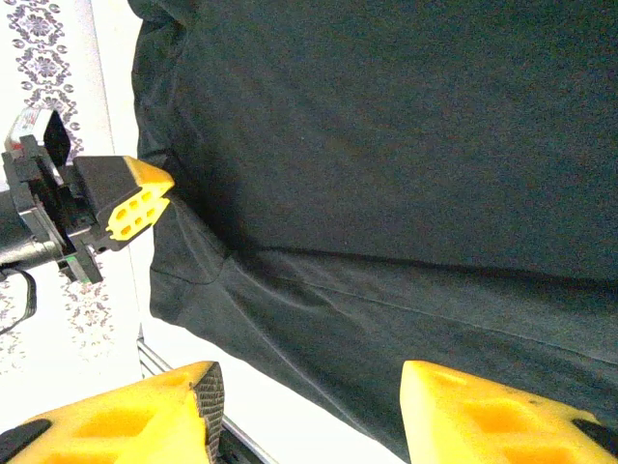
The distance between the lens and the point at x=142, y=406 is 70 mm.
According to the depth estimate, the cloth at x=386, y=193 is 223 mm from the camera.
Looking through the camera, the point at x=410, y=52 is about 197 mm away.
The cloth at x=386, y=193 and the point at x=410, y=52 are 76 mm apart.
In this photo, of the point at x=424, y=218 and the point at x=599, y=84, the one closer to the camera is the point at x=599, y=84.
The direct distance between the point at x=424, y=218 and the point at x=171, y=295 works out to 377 mm.
